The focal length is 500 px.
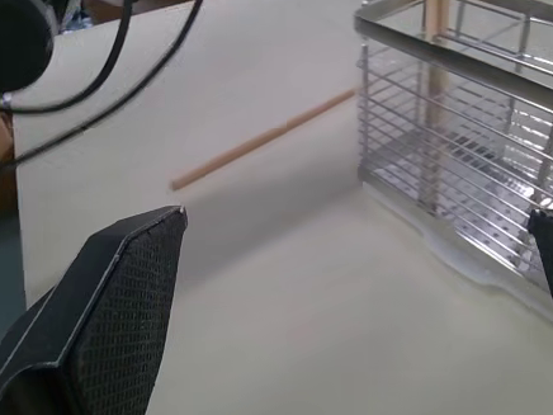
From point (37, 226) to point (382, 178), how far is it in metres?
0.268

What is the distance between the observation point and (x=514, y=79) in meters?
0.221

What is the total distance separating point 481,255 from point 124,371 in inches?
11.09

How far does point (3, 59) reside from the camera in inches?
10.06

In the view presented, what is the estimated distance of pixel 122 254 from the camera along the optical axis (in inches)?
2.91

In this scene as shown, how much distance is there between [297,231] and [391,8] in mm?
160

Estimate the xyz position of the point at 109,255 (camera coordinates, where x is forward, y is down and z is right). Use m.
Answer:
(0.073, 0.007, -0.024)

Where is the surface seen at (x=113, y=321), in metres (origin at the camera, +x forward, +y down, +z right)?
(0.068, 0.015, -0.022)

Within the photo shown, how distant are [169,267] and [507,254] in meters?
0.264

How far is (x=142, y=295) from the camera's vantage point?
79mm

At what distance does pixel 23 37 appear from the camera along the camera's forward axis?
0.255 metres

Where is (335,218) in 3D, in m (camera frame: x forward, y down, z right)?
(0.361, 0.008, 0.043)

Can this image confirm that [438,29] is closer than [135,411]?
No

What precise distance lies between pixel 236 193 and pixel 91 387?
333 millimetres

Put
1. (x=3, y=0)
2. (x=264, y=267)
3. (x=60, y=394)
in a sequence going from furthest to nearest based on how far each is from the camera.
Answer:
(x=264, y=267) → (x=3, y=0) → (x=60, y=394)

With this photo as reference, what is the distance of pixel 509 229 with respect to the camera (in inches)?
12.37

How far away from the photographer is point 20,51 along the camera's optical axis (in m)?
0.258

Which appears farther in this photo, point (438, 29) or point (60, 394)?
point (438, 29)

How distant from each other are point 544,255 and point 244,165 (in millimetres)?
335

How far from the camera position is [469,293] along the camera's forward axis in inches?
11.90

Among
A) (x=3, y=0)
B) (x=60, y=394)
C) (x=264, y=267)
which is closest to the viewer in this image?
(x=60, y=394)

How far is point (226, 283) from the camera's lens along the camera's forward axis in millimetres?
328
